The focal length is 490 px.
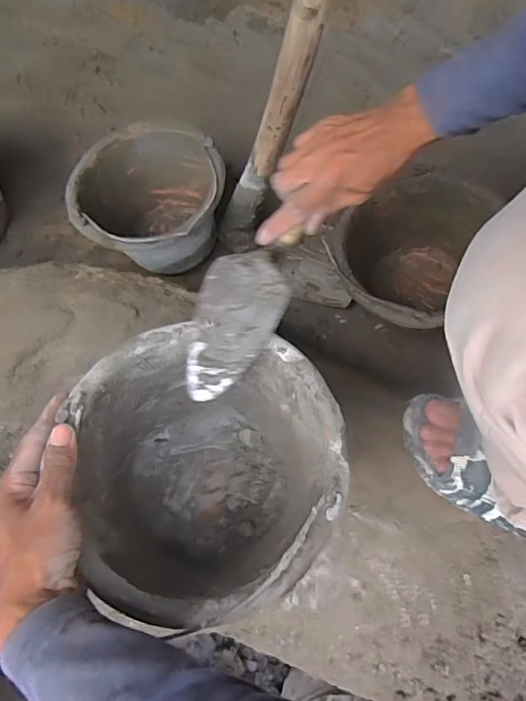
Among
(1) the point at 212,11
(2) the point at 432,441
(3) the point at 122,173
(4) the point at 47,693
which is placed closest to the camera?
(4) the point at 47,693

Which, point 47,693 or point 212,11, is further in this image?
point 212,11

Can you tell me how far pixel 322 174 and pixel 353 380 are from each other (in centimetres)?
31.2

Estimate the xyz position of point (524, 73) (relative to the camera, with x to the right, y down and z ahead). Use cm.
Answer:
(21.1, -22.4, 37.7)

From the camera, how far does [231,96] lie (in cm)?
99.9

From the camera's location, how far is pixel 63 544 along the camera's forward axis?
0.353 meters

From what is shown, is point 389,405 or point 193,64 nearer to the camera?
point 389,405

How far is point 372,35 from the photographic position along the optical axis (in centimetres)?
96.6

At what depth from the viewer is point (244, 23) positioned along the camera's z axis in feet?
3.401

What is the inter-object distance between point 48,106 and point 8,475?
964 millimetres

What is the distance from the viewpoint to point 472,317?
0.217 m

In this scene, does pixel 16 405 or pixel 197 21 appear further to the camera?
pixel 197 21

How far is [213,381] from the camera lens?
18.69 inches

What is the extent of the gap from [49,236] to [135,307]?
16.54 inches

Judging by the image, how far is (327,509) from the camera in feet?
1.366

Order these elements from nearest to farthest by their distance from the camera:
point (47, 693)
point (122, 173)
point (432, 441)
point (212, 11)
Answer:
point (47, 693), point (432, 441), point (122, 173), point (212, 11)

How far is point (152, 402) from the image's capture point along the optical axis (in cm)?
52.9

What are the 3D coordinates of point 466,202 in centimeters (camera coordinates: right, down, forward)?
(32.8, -23.9, 76.6)

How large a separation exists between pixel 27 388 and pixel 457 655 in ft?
2.184

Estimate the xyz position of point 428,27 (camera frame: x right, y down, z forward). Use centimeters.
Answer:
(33.3, -65.1, 94.1)

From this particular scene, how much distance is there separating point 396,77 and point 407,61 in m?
0.037

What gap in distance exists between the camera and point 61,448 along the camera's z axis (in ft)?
1.306

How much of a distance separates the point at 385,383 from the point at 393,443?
100mm
